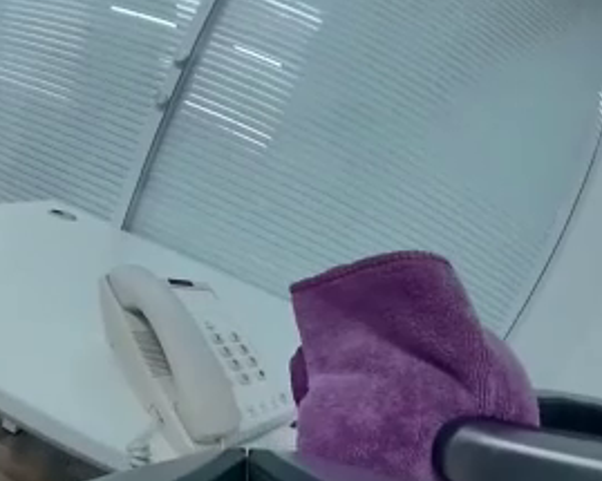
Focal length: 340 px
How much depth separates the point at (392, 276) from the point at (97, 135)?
In this image, the point at (97, 135) is behind the point at (392, 276) by roughly 59.5cm.

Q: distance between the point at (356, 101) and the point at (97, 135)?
The distance of the point at (356, 101) from the point at (97, 135) is about 62.4cm.

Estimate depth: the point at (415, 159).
Relative to the camera, the point at (415, 159) sits at a depth of 81.2cm.

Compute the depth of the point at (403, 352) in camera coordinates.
The distance between the lens and the point at (403, 352) is 12.6cm.

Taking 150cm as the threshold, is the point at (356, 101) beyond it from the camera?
no

